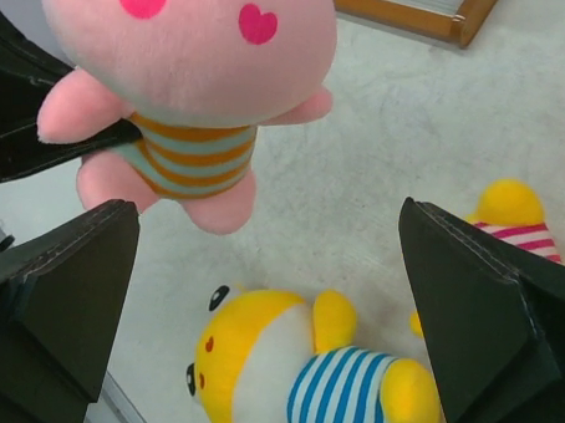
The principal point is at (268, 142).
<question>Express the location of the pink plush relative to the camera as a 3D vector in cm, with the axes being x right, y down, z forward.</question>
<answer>(-2.8, -4.7, 17.1)</answer>
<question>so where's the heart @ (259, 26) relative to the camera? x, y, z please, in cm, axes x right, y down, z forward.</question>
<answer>(-0.3, -4.2, 17.8)</answer>
